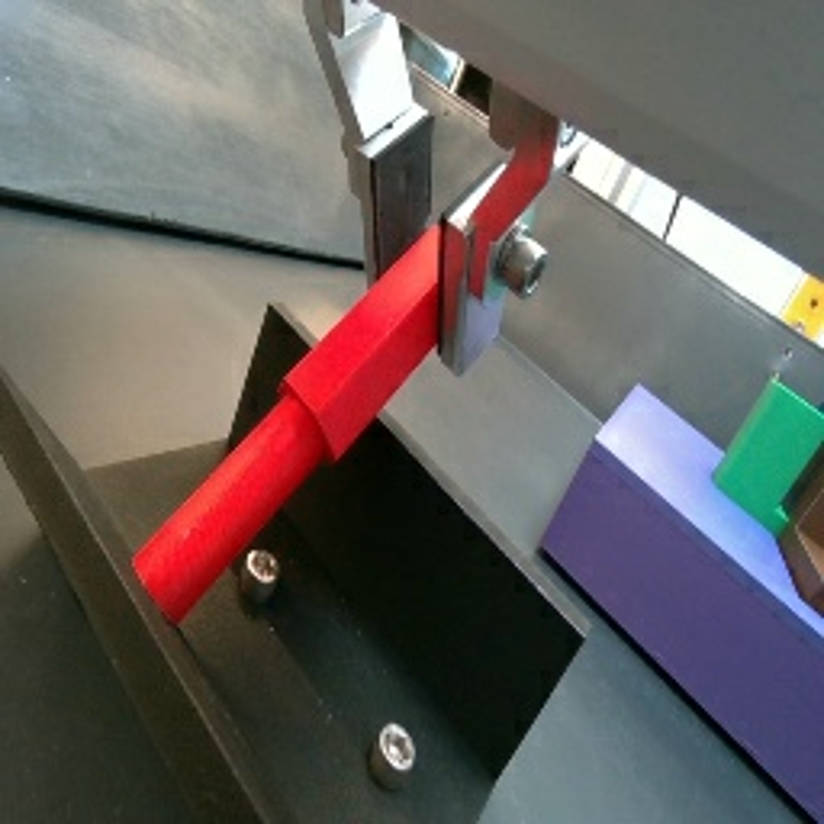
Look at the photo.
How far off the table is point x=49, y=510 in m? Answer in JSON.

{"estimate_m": 0.036}

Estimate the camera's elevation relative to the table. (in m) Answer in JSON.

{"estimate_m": 0.106}

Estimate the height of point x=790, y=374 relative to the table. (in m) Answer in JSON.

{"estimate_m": 0.118}

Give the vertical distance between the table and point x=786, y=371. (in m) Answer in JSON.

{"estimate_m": 0.118}

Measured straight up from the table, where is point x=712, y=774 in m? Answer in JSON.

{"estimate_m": 0.000}

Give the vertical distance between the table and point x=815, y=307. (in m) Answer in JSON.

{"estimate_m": 0.170}

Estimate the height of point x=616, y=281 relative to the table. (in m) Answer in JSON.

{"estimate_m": 0.097}

